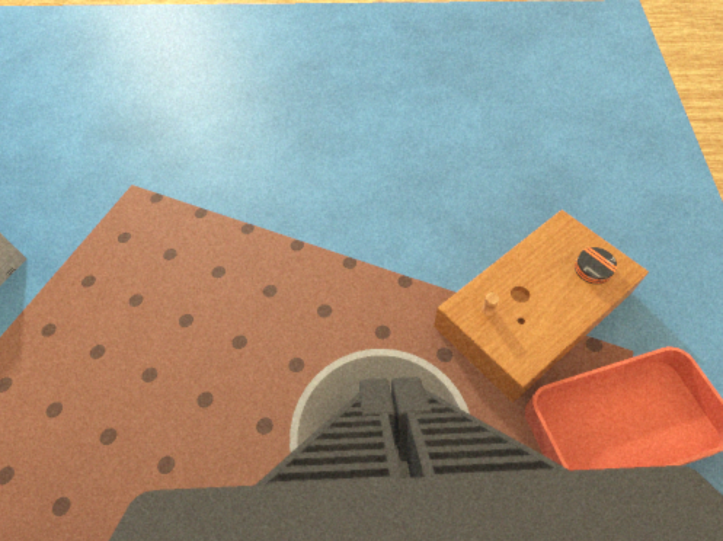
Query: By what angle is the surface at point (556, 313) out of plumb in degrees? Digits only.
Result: 90
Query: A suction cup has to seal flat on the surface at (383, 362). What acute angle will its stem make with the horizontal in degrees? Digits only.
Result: 8
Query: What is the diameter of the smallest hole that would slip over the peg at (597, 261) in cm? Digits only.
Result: 2
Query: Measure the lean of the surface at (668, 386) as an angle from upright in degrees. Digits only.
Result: 90
